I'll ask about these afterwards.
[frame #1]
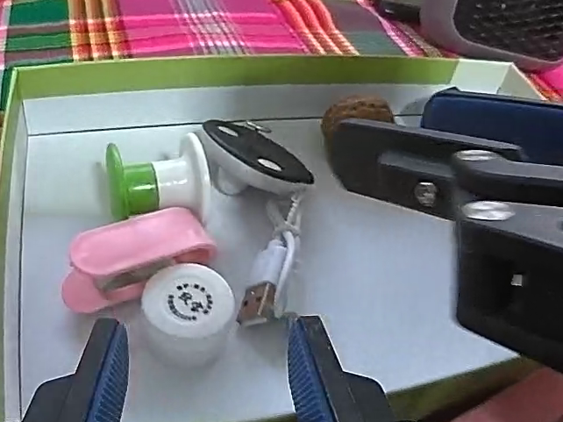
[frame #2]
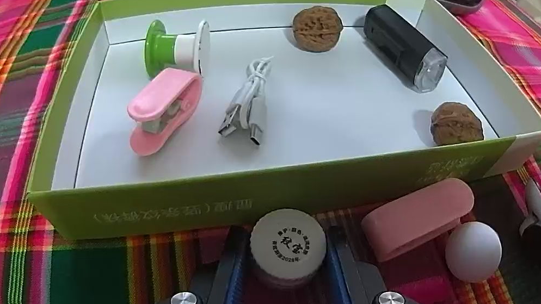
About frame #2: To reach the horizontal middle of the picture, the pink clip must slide left.
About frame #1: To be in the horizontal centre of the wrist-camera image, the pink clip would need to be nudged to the right.
